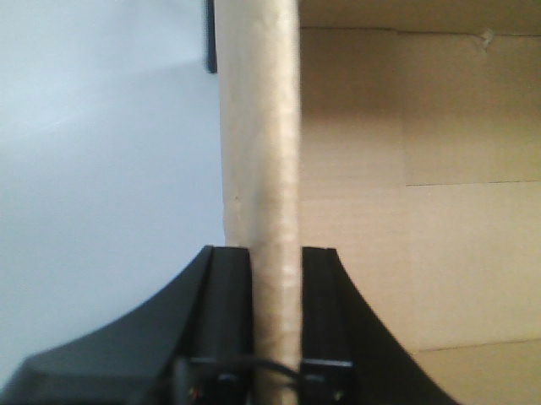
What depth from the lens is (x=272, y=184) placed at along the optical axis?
0.097 m

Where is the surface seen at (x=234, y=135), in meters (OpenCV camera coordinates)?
(-0.008, -0.016, 0.135)

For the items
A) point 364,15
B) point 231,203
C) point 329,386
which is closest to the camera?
point 329,386

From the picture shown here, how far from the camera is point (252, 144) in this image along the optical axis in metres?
0.104

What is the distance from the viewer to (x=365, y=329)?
0.080m

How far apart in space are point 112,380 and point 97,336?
16 millimetres

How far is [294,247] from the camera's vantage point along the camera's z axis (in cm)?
9.7

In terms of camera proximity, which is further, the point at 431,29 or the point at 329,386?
the point at 431,29

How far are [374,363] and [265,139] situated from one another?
0.171ft

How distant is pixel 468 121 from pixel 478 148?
0.074ft

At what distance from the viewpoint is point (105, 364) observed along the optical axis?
0.061 metres

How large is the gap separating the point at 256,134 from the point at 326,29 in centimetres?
26.0

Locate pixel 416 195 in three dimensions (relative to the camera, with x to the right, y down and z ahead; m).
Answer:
(0.122, 0.009, 0.330)

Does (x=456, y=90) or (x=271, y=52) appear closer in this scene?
(x=271, y=52)

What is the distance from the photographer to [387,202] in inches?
12.74

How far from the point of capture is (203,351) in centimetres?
7.4

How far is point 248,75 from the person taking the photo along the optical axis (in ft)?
0.358
